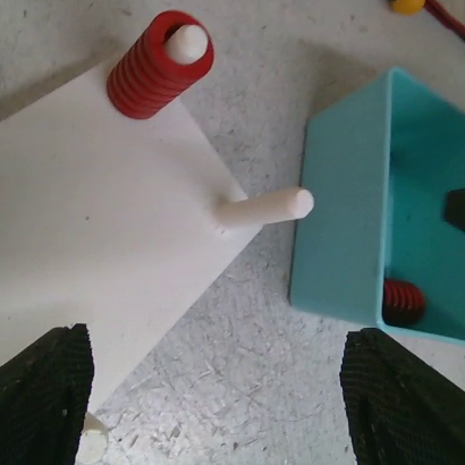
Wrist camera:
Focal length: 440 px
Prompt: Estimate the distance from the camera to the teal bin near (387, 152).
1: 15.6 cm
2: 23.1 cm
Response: 2

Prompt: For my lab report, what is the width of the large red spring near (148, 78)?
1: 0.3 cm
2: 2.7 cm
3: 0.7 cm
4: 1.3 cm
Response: 2

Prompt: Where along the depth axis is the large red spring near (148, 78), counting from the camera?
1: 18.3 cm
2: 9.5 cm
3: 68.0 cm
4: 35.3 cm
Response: 1

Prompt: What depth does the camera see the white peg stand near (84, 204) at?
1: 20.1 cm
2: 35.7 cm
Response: 1

